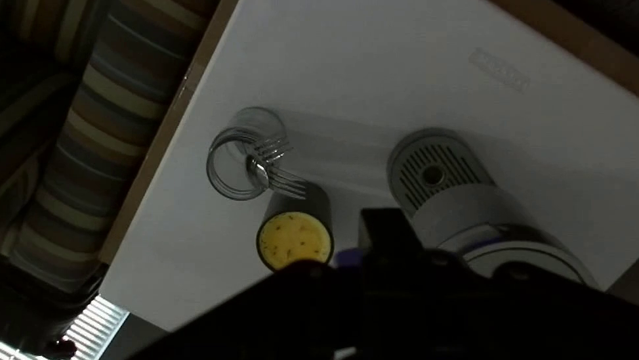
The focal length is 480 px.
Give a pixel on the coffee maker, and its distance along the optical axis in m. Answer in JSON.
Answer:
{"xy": [456, 207], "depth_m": 0.384}

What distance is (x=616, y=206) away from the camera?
64.6cm

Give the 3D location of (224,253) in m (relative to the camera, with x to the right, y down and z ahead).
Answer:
(-0.137, 0.107, 0.688)

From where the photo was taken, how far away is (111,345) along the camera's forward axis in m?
1.160

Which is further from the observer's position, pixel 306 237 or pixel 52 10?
pixel 52 10

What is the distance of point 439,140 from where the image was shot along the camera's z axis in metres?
0.604

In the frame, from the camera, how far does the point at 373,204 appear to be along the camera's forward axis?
2.147 ft

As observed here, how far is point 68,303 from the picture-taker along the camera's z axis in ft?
3.273

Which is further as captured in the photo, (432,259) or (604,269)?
(604,269)

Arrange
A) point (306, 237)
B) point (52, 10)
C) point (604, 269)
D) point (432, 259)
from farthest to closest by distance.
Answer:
point (52, 10)
point (604, 269)
point (306, 237)
point (432, 259)

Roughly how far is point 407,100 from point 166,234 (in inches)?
14.93

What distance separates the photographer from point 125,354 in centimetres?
116.3

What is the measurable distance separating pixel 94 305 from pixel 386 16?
3.514 feet

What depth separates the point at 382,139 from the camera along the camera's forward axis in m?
0.620

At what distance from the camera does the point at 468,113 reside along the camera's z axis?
0.605 meters

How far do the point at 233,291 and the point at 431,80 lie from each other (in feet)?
1.335

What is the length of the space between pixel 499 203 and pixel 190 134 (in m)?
0.400

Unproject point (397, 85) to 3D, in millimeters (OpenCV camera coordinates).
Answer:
(95, -116, 594)
